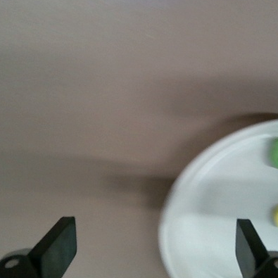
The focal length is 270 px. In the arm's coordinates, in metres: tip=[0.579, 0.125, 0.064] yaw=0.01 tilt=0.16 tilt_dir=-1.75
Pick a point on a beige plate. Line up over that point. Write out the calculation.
Beige plate: pixel (231, 196)
Where the gripper would land: (165, 174)
Gap right in the picture ≈ 0.056 m
Gap up in the picture ≈ -0.018 m
Picture right, in the arm's axes = (cos(yaw), sin(yaw)) = (cos(0.01), sin(0.01)) = (1.000, 0.010)
Picture up, in the arm's axes = (-sin(yaw), cos(yaw)) = (-0.010, 1.000)
Move = gap right × picture right + gap up × picture up = 0.056 × (1.000, 0.010) + (-0.018) × (-0.010, 1.000) = (0.056, -0.017) m
Target = tip + move = (0.579, 0.125) + (0.056, -0.017) = (0.635, 0.108) m
Distance to move = √(0.056² + (-0.017)²) = 0.059 m
Lined up already (within 0.02 m)? 0.059 ≥ 0.02, so no
